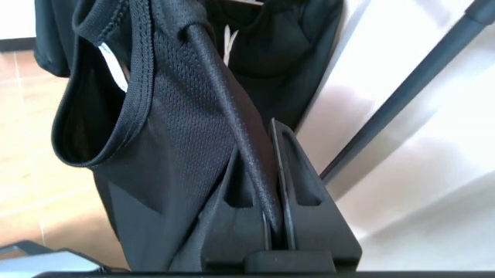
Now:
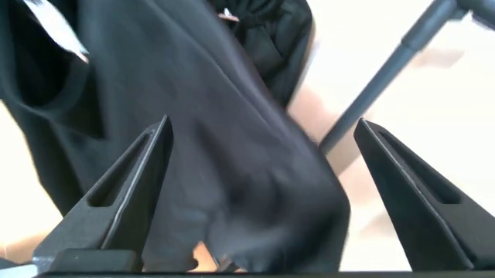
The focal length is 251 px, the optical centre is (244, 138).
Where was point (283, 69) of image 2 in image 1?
[311, 56]
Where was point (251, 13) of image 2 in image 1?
out of view
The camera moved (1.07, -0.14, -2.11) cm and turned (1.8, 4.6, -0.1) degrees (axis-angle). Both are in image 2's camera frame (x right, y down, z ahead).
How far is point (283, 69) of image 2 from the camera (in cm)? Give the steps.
Same point in image 1: (311, 56)
Lens distortion: small
Without the rotation = (311, 56) rotated by (-1.8, -4.6, 0.1) degrees = (289, 66)
Shift in x = 289 - 283 = 6 px, too small to triangulate
Estimated depth ~ 58.8 cm
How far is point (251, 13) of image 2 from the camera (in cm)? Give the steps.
Same point in image 1: out of view, so can't triangulate
Estimated depth ~ 51.7 cm
